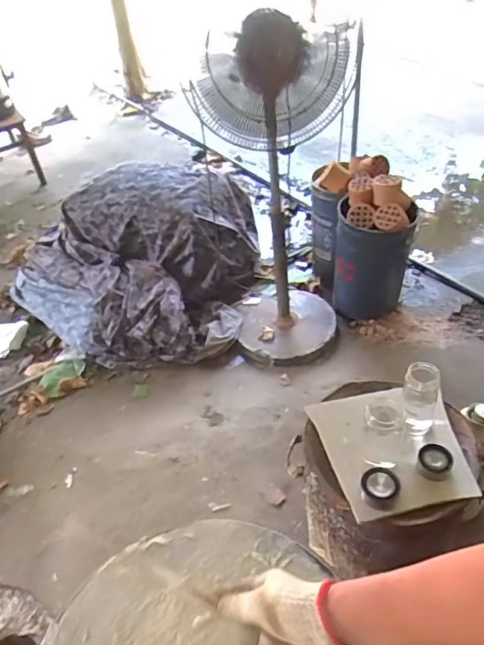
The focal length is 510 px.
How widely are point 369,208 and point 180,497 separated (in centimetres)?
121.6

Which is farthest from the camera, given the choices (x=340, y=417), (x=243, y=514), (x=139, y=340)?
(x=139, y=340)

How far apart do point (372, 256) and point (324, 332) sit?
0.370 meters

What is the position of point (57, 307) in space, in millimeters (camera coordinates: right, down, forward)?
(-820, -69, 2263)

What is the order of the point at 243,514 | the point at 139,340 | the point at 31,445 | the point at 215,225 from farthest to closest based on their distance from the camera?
the point at 215,225 → the point at 139,340 → the point at 31,445 → the point at 243,514

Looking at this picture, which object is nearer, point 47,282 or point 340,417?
point 340,417

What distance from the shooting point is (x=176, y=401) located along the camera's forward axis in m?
1.936

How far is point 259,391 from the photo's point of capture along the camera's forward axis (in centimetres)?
193.2

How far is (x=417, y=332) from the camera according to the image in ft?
6.868

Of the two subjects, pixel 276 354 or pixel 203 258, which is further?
pixel 203 258

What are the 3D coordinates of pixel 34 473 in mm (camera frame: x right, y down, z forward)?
(-713, 519, 1746)

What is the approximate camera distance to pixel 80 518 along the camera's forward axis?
1.620 m

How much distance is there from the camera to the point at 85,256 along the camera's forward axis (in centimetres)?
243.3

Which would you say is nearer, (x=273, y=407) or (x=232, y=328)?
(x=273, y=407)

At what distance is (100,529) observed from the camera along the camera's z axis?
157.3 cm

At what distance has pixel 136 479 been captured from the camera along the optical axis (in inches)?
66.83

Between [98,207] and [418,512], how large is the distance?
186.4 cm

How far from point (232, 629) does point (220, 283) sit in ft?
5.587

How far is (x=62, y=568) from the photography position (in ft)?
4.902

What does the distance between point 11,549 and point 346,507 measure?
1.108m

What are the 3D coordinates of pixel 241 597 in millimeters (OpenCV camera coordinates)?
(0, 280, 513)

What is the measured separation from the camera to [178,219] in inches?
85.58

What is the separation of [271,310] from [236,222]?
45.8 cm
